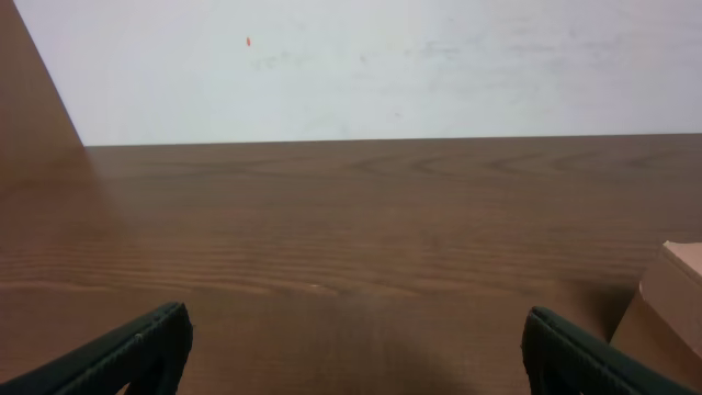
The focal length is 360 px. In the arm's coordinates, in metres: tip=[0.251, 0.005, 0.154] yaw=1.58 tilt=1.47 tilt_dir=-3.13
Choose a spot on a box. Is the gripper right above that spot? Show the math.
Box: pixel (656, 338)
Spot straight below the gripper: below the picture
Error right in the picture ≈ 0.186 m
Error up in the picture ≈ 0.081 m
Picture right, in the arm's axes = (cos(yaw), sin(yaw)) = (cos(1.58), sin(1.58)) = (-0.009, 1.000)
Picture up, in the arm's axes = (-sin(yaw), cos(yaw)) = (-1.000, -0.009)
Move = error right × picture right + error up × picture up = 0.186 × (-0.009, 1.000) + 0.081 × (-1.000, -0.009) = (-0.083, 0.185) m
Target = tip + move = (0.251, 0.005) + (-0.083, 0.185) = (0.168, 0.190) m
Length of the move = √((-0.083)² + 0.185²) = 0.203 m
Lined up (within 0.02 m)? 0.203 ≥ 0.02, so no
